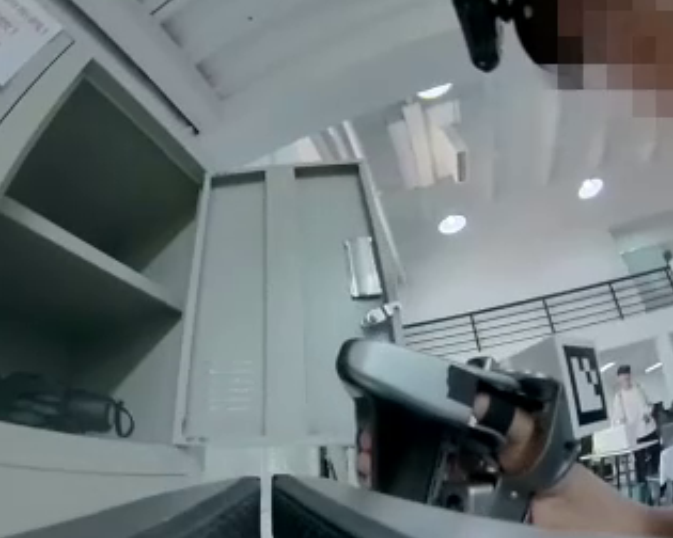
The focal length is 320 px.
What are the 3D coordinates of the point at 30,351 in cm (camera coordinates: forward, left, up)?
(40.2, 54.0, -12.7)

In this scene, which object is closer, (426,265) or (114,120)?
(114,120)

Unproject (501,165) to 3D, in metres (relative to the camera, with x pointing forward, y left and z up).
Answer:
(4.844, -2.504, 1.605)

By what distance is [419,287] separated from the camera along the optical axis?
250.75 inches

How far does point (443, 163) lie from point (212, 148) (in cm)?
413.4

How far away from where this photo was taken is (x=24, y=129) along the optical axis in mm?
205

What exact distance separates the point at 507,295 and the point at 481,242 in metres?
1.07

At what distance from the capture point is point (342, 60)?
1.21m

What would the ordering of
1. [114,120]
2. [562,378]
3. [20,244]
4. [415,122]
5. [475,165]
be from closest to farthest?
[562,378] → [20,244] → [114,120] → [415,122] → [475,165]

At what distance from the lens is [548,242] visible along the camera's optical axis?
5.92 m

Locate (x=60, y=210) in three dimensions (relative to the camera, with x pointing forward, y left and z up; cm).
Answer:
(46.0, 48.9, 13.1)

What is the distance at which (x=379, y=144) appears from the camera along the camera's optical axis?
4.40 m

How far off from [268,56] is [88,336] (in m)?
1.35

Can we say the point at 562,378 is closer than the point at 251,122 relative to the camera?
Yes

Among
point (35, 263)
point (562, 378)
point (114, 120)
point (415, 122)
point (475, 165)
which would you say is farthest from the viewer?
point (475, 165)

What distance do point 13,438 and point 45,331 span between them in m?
0.41

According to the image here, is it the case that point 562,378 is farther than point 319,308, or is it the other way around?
point 319,308

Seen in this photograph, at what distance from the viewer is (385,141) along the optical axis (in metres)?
4.41

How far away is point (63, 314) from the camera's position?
0.38 m

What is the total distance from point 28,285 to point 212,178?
0.32 meters

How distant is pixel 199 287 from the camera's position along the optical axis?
16.25 inches

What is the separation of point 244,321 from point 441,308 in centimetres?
614.9

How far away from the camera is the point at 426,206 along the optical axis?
5398 millimetres
